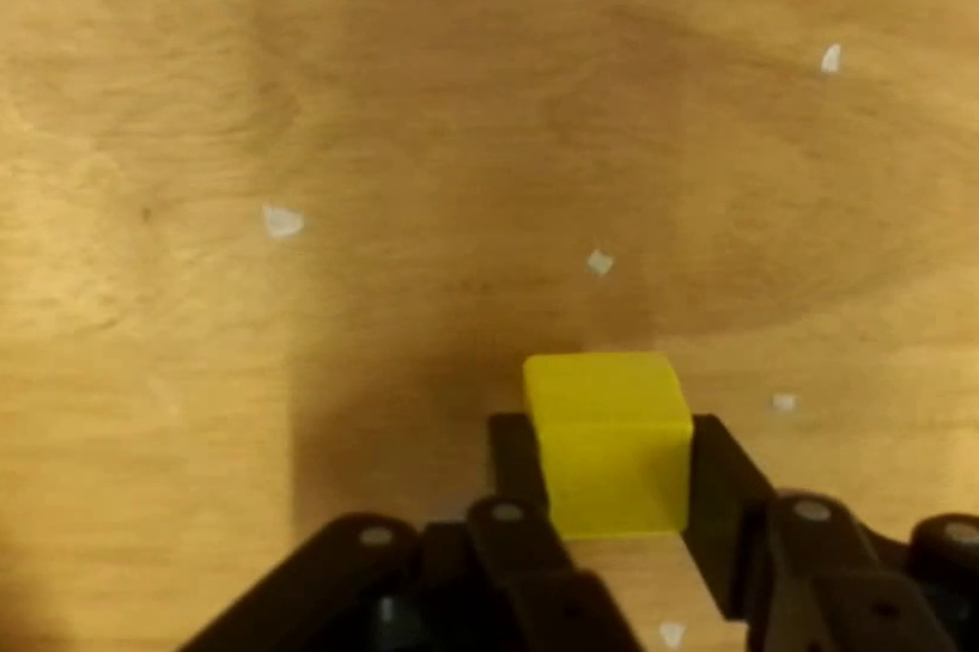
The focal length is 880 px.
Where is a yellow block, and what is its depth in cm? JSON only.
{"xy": [608, 410], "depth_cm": 15.7}
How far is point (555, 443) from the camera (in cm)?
15.4
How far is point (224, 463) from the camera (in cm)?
17.9
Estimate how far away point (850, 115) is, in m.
0.17
